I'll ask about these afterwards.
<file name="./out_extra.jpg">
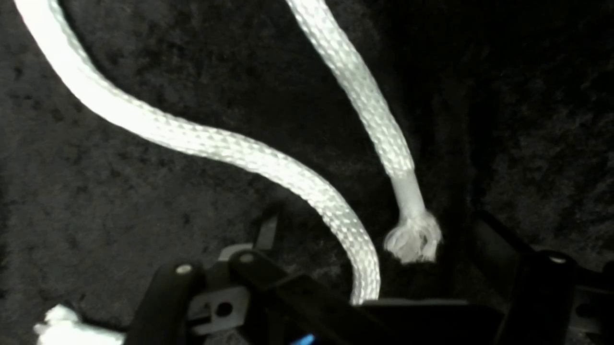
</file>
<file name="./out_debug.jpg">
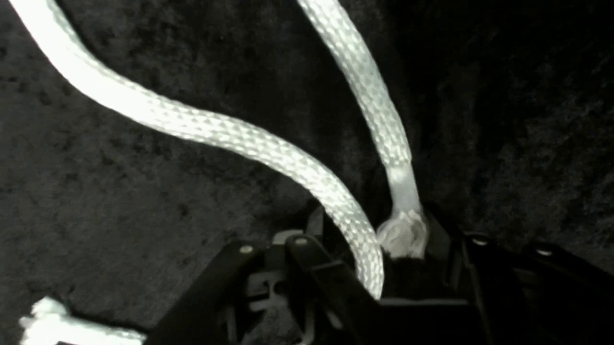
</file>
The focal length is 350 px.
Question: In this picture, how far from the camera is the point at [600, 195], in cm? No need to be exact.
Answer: It's about 17 centimeters away.

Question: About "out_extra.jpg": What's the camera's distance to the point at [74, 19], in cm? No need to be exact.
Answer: 15 centimeters from the camera.

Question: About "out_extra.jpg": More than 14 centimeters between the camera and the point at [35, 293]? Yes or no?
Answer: Yes

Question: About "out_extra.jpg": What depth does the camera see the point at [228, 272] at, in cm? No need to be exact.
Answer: It's roughly 11 centimeters from the lens.

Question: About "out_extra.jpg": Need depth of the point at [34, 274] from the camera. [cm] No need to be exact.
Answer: Depth: 18 centimeters.

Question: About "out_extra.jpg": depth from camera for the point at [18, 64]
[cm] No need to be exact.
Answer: 15 centimeters.

